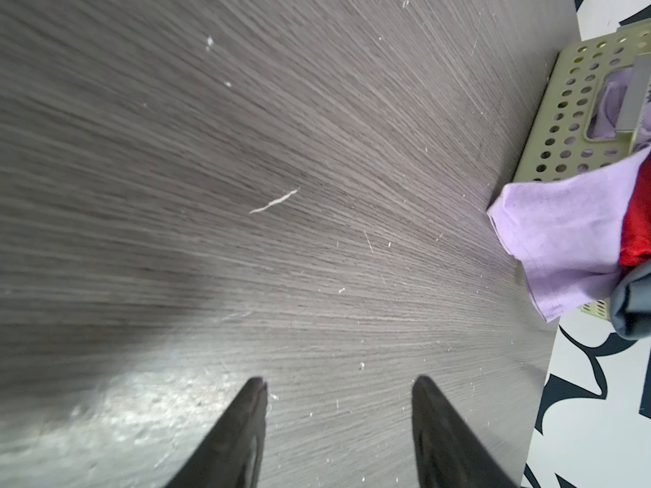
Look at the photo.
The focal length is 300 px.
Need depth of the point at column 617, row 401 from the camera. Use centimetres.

54.5 cm.

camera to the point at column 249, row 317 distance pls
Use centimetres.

12.7 cm.

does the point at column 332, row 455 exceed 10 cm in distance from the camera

Yes.

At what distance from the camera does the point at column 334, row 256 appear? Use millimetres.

152 mm.

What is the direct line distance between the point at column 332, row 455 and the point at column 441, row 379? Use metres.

0.128 m.

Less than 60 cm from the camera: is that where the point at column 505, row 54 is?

Yes.

